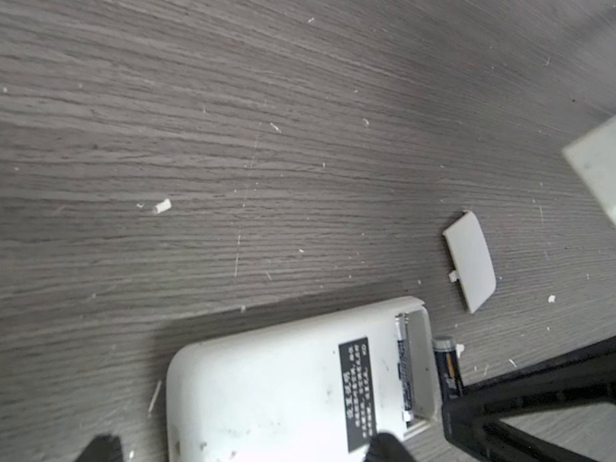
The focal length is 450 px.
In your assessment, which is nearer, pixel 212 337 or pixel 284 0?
pixel 212 337

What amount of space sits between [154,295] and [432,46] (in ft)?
0.736

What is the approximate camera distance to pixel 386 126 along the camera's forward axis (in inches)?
9.44

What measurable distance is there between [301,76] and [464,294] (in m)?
0.156

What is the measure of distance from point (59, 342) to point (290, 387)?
0.250 feet

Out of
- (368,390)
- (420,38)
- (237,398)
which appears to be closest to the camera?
(237,398)

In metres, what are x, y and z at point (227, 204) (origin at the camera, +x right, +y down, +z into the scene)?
(-0.031, -0.010, 0.164)

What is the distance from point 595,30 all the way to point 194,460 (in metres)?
0.593

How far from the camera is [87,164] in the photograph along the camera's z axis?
127 millimetres

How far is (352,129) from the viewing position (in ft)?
0.723

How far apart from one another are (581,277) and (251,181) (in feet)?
1.152

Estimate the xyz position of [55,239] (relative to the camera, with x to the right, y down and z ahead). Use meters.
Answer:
(-0.073, 0.002, 0.119)

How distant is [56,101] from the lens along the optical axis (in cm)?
12.2

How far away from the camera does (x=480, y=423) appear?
18.9cm

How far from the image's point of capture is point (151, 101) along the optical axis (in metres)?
0.145

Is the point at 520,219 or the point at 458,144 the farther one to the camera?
the point at 520,219

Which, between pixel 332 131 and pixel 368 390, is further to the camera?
pixel 332 131

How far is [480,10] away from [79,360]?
33.6cm

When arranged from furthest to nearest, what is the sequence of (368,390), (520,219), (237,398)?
(520,219), (368,390), (237,398)

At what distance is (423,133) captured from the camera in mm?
265

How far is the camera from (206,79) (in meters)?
0.162

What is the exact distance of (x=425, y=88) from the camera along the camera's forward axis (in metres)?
0.271

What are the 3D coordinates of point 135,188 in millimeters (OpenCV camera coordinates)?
(-56, -13, 138)
